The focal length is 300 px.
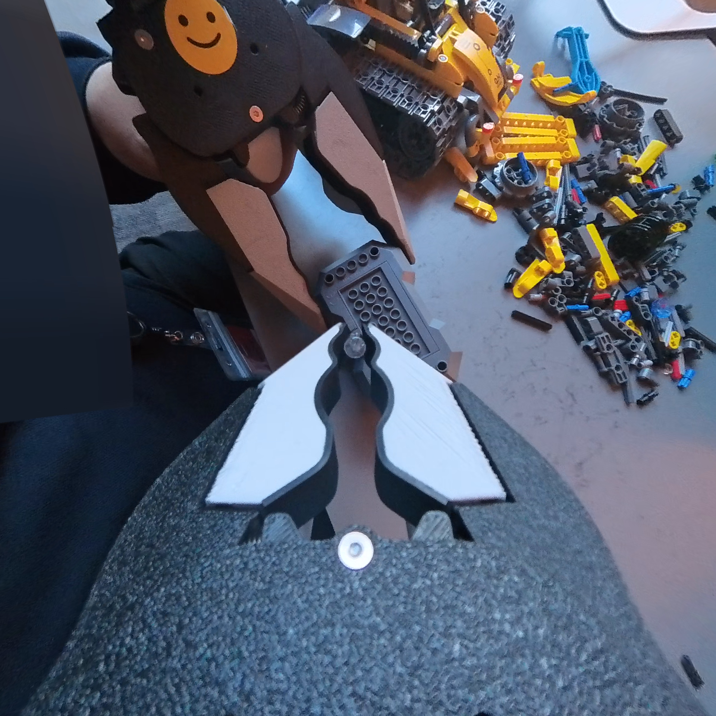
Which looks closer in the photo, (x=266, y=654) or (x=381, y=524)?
(x=266, y=654)

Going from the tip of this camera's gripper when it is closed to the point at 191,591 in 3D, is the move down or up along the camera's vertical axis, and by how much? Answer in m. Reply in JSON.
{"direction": "down", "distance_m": 0.050}

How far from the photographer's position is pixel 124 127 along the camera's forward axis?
0.506 feet

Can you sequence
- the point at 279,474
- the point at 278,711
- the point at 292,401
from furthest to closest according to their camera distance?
the point at 292,401
the point at 279,474
the point at 278,711

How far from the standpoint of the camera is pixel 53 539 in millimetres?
125

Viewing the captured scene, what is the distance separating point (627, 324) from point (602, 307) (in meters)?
0.02

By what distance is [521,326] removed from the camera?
0.23m

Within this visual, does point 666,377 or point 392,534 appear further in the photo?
point 666,377

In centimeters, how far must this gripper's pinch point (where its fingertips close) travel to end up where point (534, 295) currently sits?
16.0

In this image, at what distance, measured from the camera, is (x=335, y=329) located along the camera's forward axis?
12.7 centimetres

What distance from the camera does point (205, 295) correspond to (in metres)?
0.23

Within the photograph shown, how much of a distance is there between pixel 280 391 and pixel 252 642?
60mm

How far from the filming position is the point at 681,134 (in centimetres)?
28.3

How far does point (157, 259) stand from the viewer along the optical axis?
23.6cm

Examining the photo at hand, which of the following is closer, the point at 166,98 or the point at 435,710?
the point at 435,710

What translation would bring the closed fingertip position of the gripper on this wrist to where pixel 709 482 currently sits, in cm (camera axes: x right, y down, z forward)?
(24.8, 10.2, 5.9)

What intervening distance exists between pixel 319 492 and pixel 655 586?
259 mm

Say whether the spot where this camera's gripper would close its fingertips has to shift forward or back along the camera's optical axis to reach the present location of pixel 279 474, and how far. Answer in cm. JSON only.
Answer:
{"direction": "back", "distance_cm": 8.4}

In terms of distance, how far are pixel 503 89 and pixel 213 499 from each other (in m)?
0.33

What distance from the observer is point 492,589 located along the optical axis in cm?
4.7

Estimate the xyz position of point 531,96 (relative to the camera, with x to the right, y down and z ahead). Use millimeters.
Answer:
(168, -254, 291)

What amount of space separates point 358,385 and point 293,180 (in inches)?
6.88

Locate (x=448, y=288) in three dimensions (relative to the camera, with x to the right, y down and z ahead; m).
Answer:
(0.070, -0.054, 0.232)

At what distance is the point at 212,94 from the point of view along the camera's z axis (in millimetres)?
127

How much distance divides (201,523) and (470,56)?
313mm

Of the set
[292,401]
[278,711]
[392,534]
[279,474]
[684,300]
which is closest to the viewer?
[278,711]

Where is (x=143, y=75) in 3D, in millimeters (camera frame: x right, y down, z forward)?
(-84, -110, 117)
